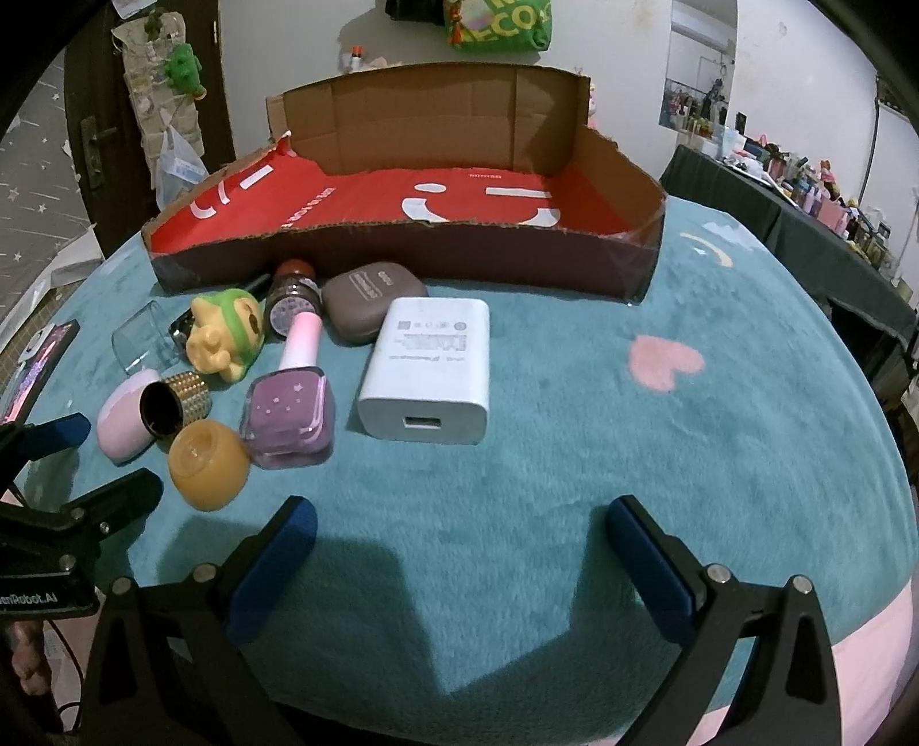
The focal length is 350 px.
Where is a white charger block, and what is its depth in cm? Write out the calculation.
Location: (425, 381)
Edges: (367, 368), (488, 372)
Size in the image = sqrt((488 - 367)**2 + (372 - 368)**2) = 121 px
Real size ~ 4.3 cm
Depth = focal length * real size / size in the image = 350 * 4.3 / 121 = 12.4 cm
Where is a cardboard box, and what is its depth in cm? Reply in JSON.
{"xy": [460, 169], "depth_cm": 35.5}
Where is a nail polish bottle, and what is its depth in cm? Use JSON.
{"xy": [288, 415], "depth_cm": 11.7}
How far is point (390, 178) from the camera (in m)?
0.34
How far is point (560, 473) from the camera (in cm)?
12.3
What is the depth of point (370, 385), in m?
0.12
